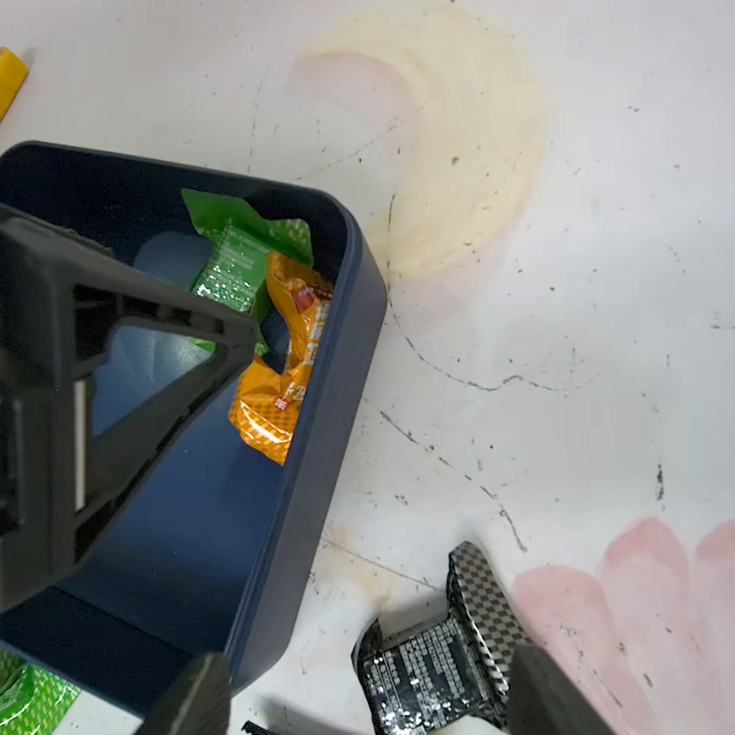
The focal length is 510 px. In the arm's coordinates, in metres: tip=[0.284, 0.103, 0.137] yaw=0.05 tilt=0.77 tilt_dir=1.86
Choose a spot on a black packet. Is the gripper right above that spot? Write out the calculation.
Black packet: at (429, 677)
Going straight down, the gripper lands at: (430, 606)
Gap right in the picture ≈ 0.001 m
Gap up in the picture ≈ -0.021 m
Picture right, in the arm's axes = (cos(yaw), sin(yaw)) = (cos(0.05), sin(0.05)) = (0.999, 0.050)
Picture up, in the arm's axes = (-sin(yaw), cos(yaw)) = (-0.050, 0.999)
Move = gap right × picture right + gap up × picture up = 0.001 × (0.999, 0.050) + (-0.021) × (-0.050, 0.999) = (0.002, -0.021) m
New position = tip + move = (0.284, 0.103) + (0.002, -0.021) = (0.286, 0.082) m
Distance to move = √(0.002² + (-0.021)²) = 0.021 m
Lined up (within 0.02 m)? 0.021 ≥ 0.02, so no
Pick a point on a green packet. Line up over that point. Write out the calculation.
Green packet: at (241, 255)
Going straight down, the gripper lands at: (430, 606)
Gap right in the picture ≈ -0.082 m
Gap up in the picture ≈ 0.144 m
Picture right, in the arm's axes = (cos(yaw), sin(yaw)) = (cos(0.05), sin(0.05)) = (0.999, 0.050)
Picture up, in the arm's axes = (-sin(yaw), cos(yaw)) = (-0.050, 0.999)
Move = gap right × picture right + gap up × picture up = -0.082 × (0.999, 0.050) + 0.144 × (-0.050, 0.999) = (-0.089, 0.140) m
New position = tip + move = (0.284, 0.103) + (-0.089, 0.140) = (0.195, 0.243) m
Distance to move = √((-0.089)² + 0.140²) = 0.166 m
Lined up before the move (within 0.02 m)? 0.166 ≥ 0.02, so no
